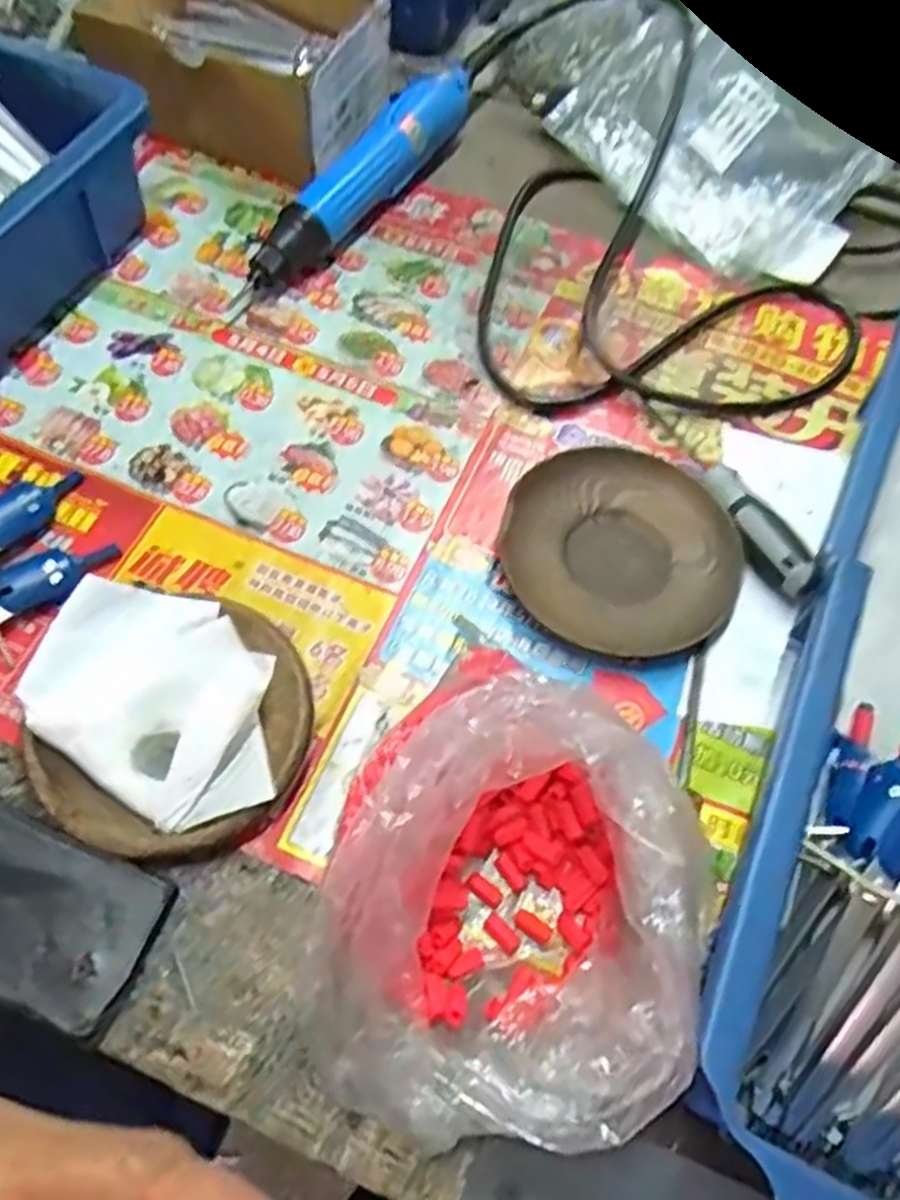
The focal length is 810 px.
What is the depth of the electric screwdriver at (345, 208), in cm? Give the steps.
Opposite edges: (468, 74), (226, 316)
Physical size across the view ~ 20.8 cm
Size in pixels = sqrt((468 - 226)**2 + (316 - 74)**2) = 342 px
Depth = focal length * physical size / size in pixels = 810 * 20.8 / 342 = 49.3 cm
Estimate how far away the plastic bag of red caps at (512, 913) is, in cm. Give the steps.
Opposite edges: (525, 671), (525, 1142)
Physical size across the view ~ 16.4 cm
Size in pixels = 1142 - 671 = 471 px
Depth = focal length * physical size / size in pixels = 810 * 16.4 / 471 = 28.2 cm
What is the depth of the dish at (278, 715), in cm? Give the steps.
Opposite edges: (53, 821), (303, 661)
Physical size across the view ~ 12.2 cm
Size in pixels = sqrt((303 - 53)**2 + (821 - 661)**2) = 297 px
Depth = focal length * physical size / size in pixels = 810 * 12.2 / 297 = 33.3 cm
